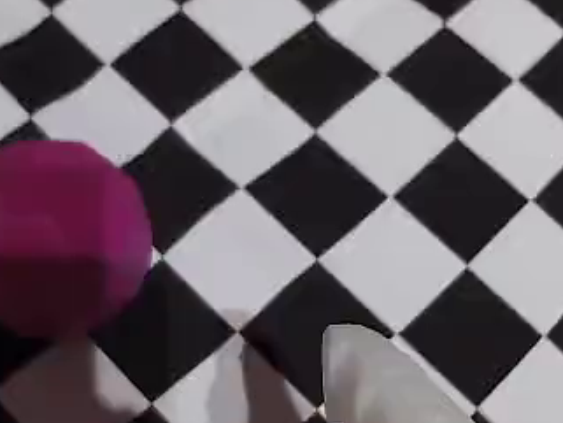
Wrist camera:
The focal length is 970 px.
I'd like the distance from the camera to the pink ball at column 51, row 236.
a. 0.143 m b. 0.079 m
a.
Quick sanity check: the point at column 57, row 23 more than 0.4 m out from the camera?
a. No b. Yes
a.
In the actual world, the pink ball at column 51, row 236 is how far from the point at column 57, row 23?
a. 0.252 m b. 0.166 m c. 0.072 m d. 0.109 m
c.
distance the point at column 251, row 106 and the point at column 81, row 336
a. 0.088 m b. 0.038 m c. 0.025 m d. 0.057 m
d.
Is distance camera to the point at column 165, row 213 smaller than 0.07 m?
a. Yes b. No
b.
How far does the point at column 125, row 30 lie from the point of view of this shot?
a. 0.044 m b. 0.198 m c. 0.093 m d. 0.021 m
b.
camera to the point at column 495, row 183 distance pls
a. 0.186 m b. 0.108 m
a.
